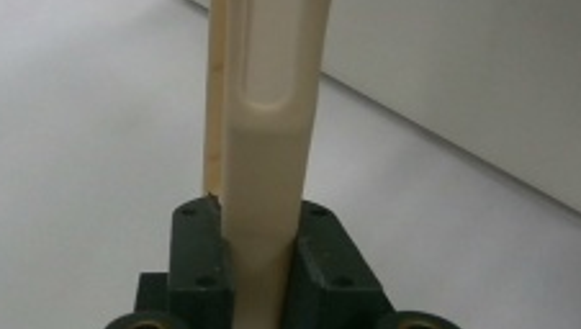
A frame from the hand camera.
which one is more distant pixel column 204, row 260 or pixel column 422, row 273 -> Pixel column 422, row 273, it's more distant.
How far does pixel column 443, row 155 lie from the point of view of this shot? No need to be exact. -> 28 centimetres.
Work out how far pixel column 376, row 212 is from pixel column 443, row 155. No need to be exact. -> Best guess: 5 centimetres.
